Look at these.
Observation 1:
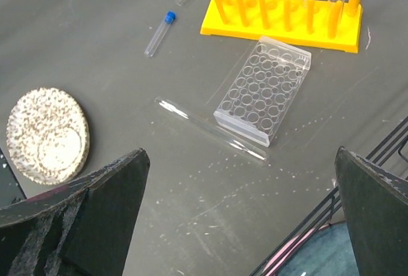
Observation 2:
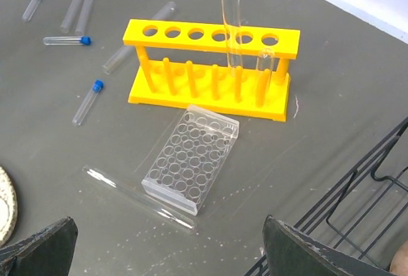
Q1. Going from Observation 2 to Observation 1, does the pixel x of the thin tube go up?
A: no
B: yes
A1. B

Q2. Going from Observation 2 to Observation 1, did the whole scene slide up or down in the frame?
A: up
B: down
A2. A

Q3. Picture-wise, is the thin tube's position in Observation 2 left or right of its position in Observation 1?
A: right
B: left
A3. B

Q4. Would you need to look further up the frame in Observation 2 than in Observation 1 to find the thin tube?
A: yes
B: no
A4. B

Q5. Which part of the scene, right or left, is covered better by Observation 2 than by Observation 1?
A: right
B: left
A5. A

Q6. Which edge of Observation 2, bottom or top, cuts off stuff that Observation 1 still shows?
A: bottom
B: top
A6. A

